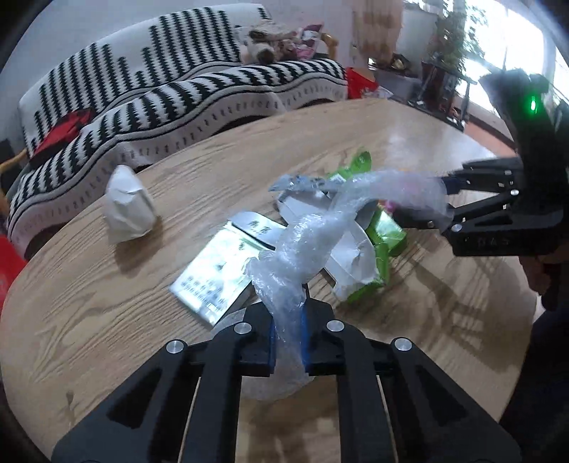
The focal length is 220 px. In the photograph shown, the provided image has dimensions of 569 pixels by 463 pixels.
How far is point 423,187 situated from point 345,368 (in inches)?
4.01

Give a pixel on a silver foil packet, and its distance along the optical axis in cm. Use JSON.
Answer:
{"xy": [217, 271], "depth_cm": 16.2}

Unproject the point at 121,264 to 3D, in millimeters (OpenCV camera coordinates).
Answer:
(-173, 35, 180)

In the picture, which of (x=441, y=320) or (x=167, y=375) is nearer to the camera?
(x=167, y=375)

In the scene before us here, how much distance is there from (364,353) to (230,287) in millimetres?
113

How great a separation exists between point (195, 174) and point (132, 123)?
1.572ft

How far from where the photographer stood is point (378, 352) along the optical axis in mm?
67

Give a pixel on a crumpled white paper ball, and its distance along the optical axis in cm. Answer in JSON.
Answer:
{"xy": [128, 207], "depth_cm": 16.5}

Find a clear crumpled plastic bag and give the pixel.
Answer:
[302, 249]

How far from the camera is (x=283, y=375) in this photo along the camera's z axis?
0.097 m

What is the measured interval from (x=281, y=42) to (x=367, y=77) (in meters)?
1.442

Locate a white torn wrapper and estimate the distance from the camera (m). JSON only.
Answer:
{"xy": [352, 256], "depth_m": 0.122}

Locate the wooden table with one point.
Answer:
(89, 303)

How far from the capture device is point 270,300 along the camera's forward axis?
0.315 ft

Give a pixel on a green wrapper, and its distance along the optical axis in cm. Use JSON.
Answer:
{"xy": [388, 235], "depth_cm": 14.3}

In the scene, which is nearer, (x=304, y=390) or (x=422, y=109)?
(x=304, y=390)

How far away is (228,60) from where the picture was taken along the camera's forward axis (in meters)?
0.902

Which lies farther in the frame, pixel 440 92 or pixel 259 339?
pixel 440 92

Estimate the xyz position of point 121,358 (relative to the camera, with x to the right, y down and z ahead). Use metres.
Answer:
(-0.137, 0.107, 0.120)

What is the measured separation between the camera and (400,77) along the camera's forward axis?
175.3 centimetres

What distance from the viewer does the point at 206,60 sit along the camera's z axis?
84.0 cm

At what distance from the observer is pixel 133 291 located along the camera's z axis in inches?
6.38

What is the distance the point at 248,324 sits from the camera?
0.259 feet
